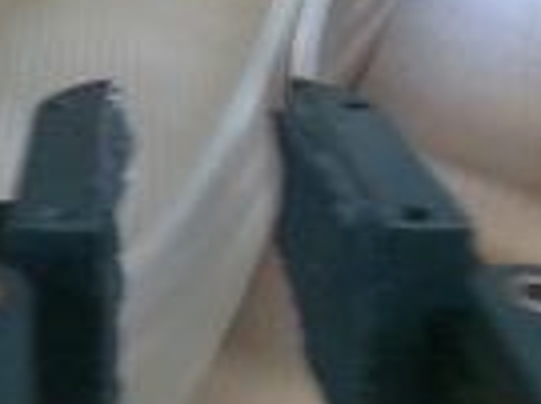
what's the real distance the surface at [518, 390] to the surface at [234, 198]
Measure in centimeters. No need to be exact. 9 cm
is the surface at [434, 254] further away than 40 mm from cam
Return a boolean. true
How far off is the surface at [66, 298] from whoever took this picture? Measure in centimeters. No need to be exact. 8 cm
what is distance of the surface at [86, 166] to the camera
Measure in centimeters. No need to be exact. 9 cm
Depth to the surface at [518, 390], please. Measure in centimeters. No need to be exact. 7 cm
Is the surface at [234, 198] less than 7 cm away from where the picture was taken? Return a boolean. false
